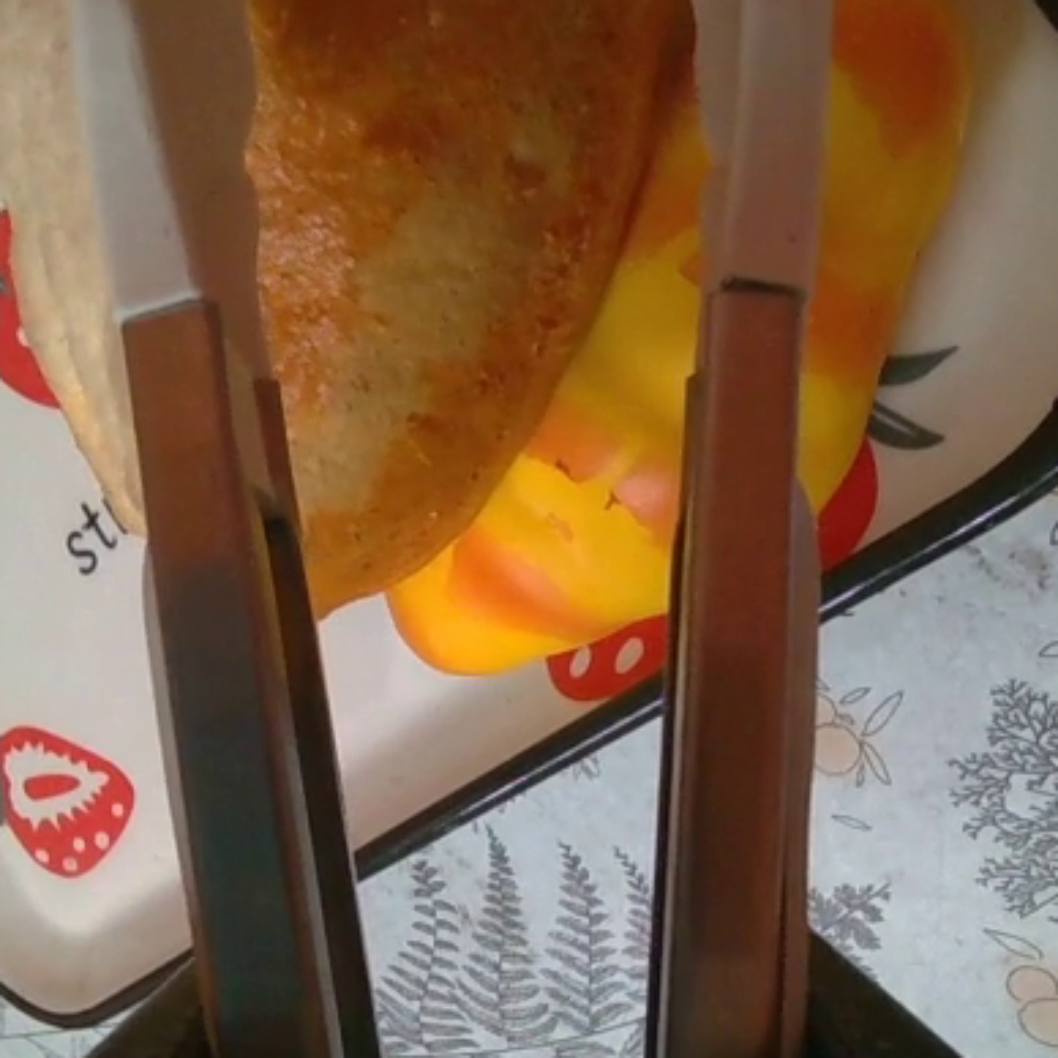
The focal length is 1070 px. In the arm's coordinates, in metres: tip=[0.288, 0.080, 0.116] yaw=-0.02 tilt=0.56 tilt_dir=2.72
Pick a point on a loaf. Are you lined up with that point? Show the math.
Loaf: pixel (426, 282)
Going straight down, the gripper lands at: (508, 973)
Offset right in the image ≈ -0.032 m
Offset up in the image ≈ 0.062 m
Image right, in the arm's axes = (cos(yaw), sin(yaw)) = (cos(-0.02), sin(-0.02)) = (1.000, -0.020)
Image up, in the arm's axes = (-sin(yaw), cos(yaw)) = (0.020, 1.000)
Move = offset right · image right + offset up · image up = -0.032 · (1.000, -0.020) + 0.062 · (0.020, 1.000) = (-0.031, 0.063) m
Target = tip + move = (0.288, 0.080) + (-0.031, 0.063) = (0.257, 0.143) m
Length of the move = √((-0.031)² + 0.063²) = 0.070 m
Lined up (within 0.02 m)? 0.070 ≥ 0.02, so no
